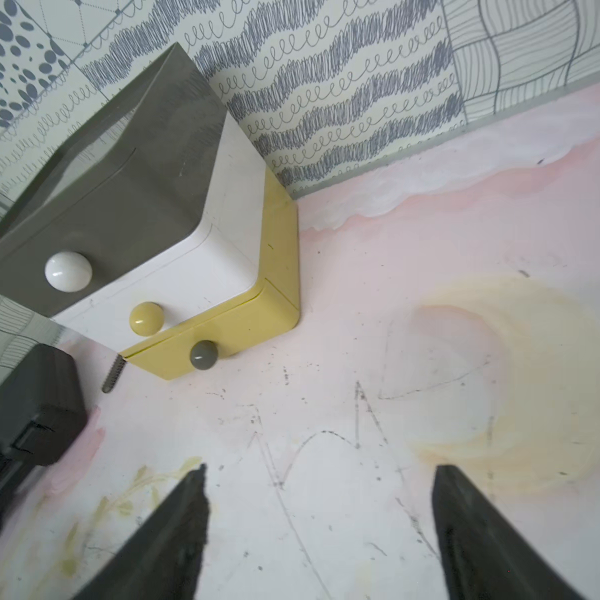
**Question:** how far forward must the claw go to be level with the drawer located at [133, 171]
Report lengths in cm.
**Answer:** 15.7 cm.

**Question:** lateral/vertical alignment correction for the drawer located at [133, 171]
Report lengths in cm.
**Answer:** Left 11.8 cm, then up 5.7 cm.

